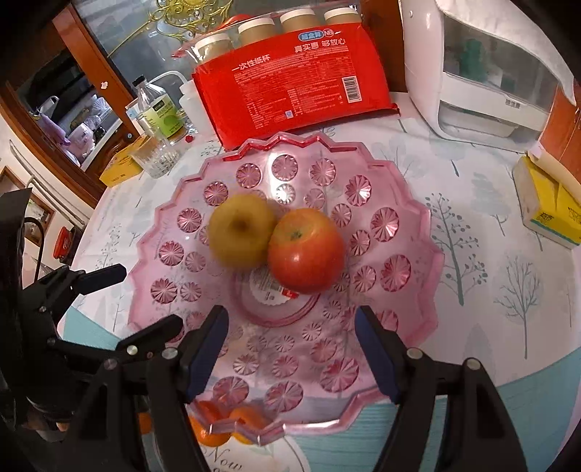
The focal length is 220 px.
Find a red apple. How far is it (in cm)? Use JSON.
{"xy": [305, 246], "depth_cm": 16.2}
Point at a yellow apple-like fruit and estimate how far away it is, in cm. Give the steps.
Position in the image: (240, 227)
Edges: (230, 267), (250, 193)
Size in the image = √((250 − 230)² + (267 − 193)²) = 77 px
Real size ≈ 6.9 cm
Distance = focal length × real size ÷ size in the image = 220 × 6.9 ÷ 77 = 19.7 cm
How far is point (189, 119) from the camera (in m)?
0.390
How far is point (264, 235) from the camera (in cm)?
19.1
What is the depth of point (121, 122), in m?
0.997
